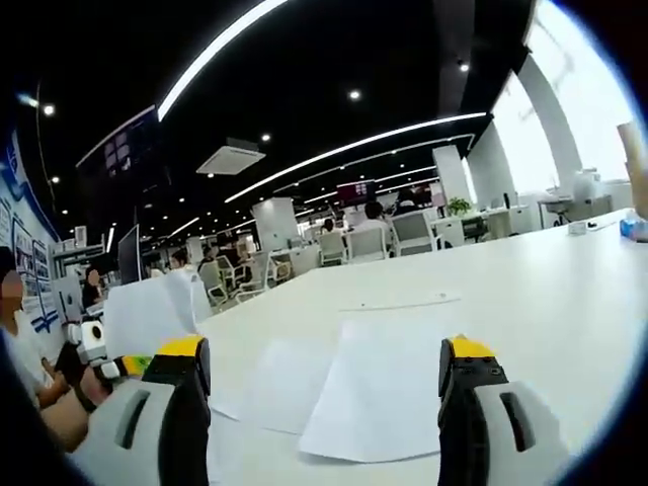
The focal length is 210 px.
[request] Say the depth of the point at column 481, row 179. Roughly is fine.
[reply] Approx. 4.4 m
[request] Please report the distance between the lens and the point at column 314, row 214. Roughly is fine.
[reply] Approx. 4.9 m
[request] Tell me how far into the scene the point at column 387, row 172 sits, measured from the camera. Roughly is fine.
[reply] Approx. 5.4 m
